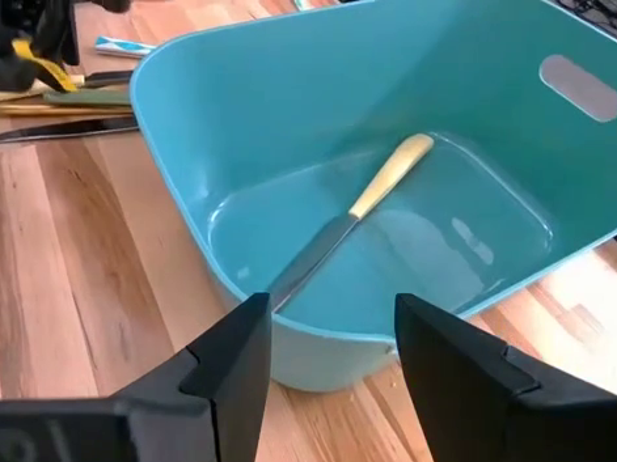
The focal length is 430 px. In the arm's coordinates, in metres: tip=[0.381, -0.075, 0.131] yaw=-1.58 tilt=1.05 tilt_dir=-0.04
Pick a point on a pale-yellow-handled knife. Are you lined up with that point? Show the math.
Pale-yellow-handled knife: pixel (347, 225)
Where the gripper would land if it went straight down: (305, 443)
Offset right in the image ≈ 0.030 m
Offset up in the image ≈ 0.137 m
Image right, in the arm's axes = (cos(yaw), sin(yaw)) = (cos(-1.58), sin(-1.58)) = (-0.009, -1.000)
Image up, in the arm's axes = (-sin(yaw), cos(yaw)) = (1.000, -0.009)
Move = offset right · image right + offset up · image up = 0.030 · (-0.009, -1.000) + 0.137 · (1.000, -0.009) = (0.137, -0.031) m
Target = tip + move = (0.381, -0.075) + (0.137, -0.031) = (0.518, -0.106) m
Distance to move = √(0.137² + (-0.031)²) = 0.140 m
Lined up (within 0.02 m)? 0.140 ≥ 0.02, so no
